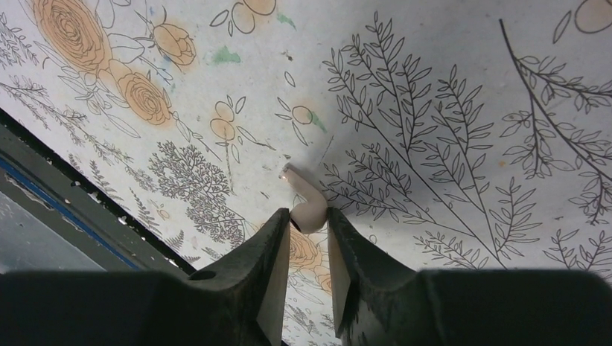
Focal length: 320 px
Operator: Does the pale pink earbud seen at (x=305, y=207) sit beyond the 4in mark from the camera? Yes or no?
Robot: Yes
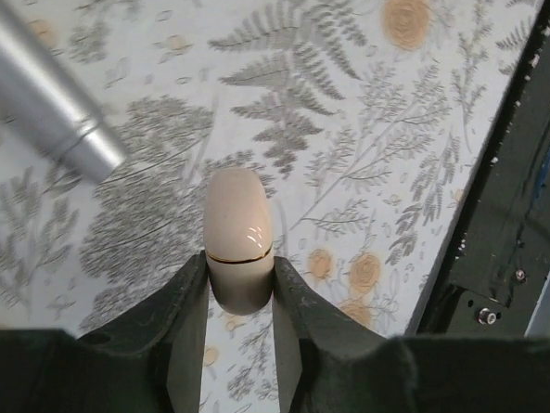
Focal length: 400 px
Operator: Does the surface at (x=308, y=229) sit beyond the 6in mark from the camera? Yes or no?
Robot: Yes
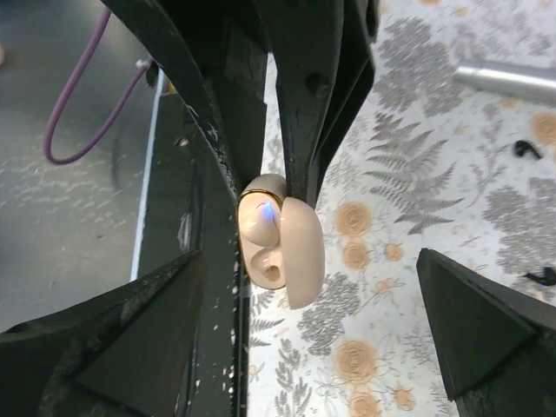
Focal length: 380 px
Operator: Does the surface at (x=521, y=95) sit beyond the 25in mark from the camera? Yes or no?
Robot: No
